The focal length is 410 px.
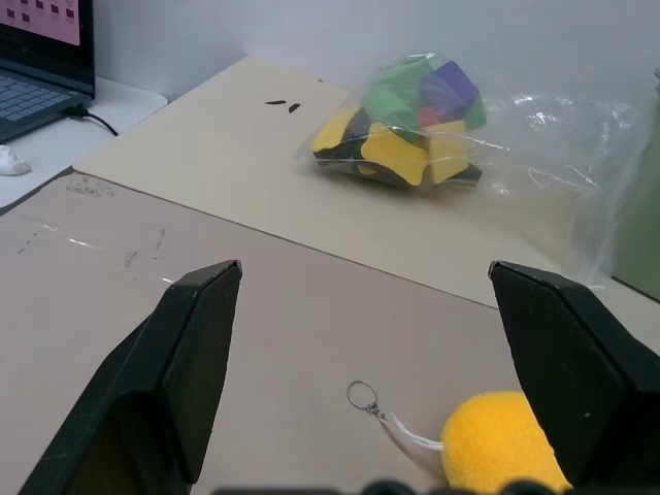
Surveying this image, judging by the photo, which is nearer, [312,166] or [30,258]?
[30,258]

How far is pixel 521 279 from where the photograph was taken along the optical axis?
89 mm

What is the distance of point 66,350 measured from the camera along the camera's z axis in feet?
0.632

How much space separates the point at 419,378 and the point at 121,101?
55.7 centimetres

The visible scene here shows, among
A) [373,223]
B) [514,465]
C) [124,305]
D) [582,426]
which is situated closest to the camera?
[582,426]

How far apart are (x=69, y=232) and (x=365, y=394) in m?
0.203

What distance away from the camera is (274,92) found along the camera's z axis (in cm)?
50.4

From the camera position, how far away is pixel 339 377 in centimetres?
21.8

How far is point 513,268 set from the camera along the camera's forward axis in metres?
0.094

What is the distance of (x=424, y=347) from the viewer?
0.818 feet

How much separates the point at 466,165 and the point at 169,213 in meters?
0.263

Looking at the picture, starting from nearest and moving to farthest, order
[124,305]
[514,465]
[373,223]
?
[514,465], [124,305], [373,223]

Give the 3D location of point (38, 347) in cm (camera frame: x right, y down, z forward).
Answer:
(-13.7, 4.7, 19.0)

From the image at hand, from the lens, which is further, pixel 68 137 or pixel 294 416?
pixel 68 137

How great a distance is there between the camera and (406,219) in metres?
0.355

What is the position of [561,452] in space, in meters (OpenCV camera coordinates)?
(0.042, 0.038, 0.074)

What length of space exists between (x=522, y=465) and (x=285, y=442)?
0.100m

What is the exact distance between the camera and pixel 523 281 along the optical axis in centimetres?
8.8

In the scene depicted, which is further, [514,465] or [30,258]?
[30,258]

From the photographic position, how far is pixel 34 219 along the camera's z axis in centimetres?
25.2

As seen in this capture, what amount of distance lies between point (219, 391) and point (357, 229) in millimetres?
248

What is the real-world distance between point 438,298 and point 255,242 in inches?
5.29

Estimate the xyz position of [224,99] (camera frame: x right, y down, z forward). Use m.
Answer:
(-0.117, -0.165, 0.451)
